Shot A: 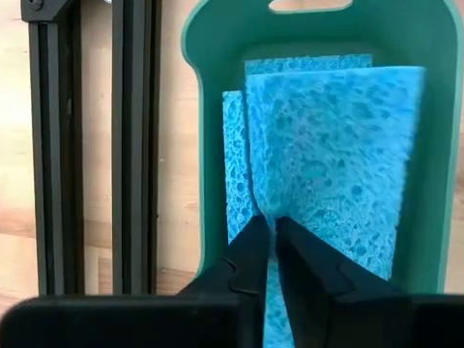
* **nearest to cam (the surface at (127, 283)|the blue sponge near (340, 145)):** The blue sponge near (340, 145)
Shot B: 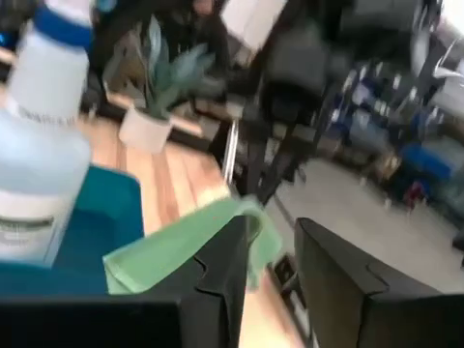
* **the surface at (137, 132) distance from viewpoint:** 647 millimeters
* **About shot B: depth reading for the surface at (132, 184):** 439 millimeters
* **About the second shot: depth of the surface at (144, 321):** 35 millimeters
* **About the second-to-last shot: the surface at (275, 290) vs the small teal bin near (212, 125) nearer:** The surface at (275, 290)
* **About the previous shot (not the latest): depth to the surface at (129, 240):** 197 millimeters
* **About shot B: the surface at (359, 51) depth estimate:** 273 millimeters
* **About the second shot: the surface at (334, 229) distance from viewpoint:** 2941 millimeters
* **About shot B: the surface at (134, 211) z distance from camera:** 402 millimeters
